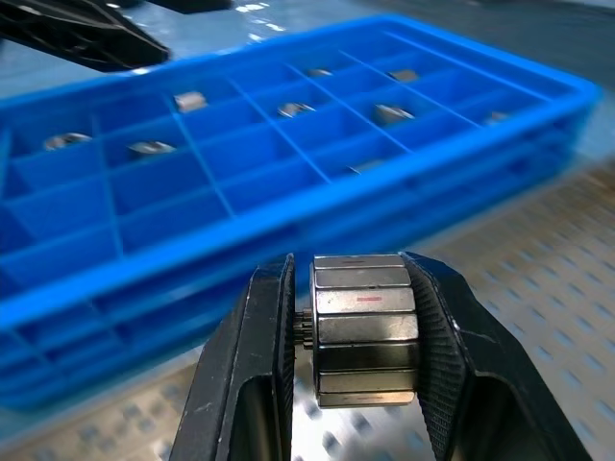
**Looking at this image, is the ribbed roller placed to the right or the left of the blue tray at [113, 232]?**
right

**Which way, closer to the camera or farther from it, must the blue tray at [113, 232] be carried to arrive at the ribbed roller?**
closer

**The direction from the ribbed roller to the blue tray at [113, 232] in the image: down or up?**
up

